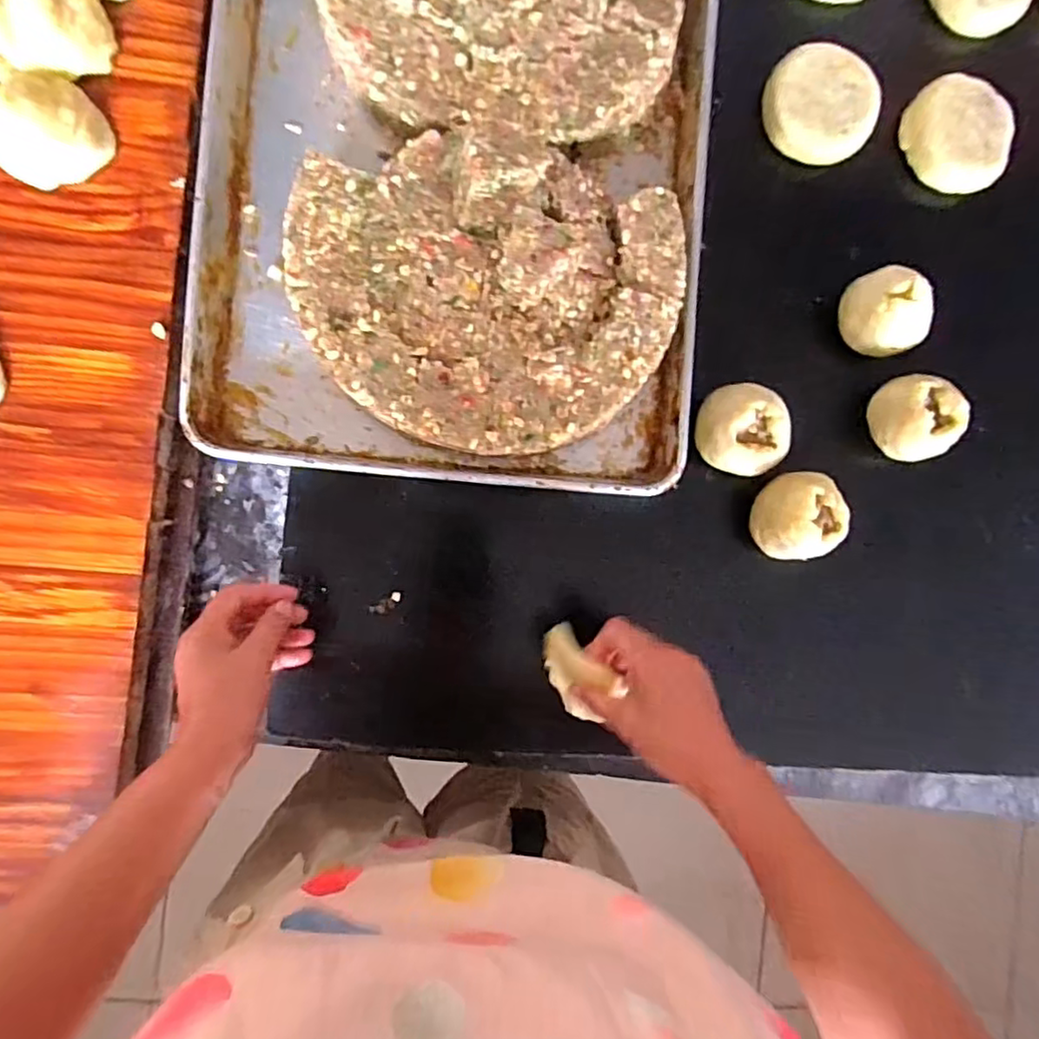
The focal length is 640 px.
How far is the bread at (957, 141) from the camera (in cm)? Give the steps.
Endpoints: (956, 73), (956, 195)
True size ≈ 11.5 cm
Size in the image = 195 - 73 = 122 px
Distance from the camera = focal length · true size / size in the image = 640 · 11.5 / 122 = 60.3 cm
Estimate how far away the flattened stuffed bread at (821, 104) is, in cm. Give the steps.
Endpoints: (819, 41), (819, 167)
True size ≈ 11.4 cm
Size in the image = 167 - 41 = 126 px
Distance from the camera = focal length · true size / size in the image = 640 · 11.4 / 126 = 57.9 cm
